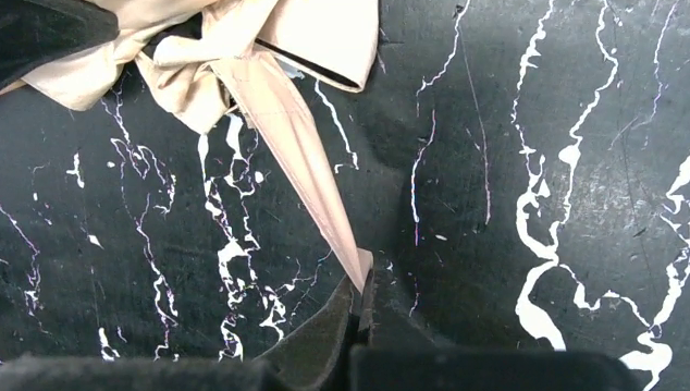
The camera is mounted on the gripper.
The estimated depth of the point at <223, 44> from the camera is 0.169 metres.
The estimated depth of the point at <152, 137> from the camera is 0.212 metres.
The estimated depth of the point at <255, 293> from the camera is 0.222 metres.
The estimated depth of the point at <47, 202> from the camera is 0.241 metres.
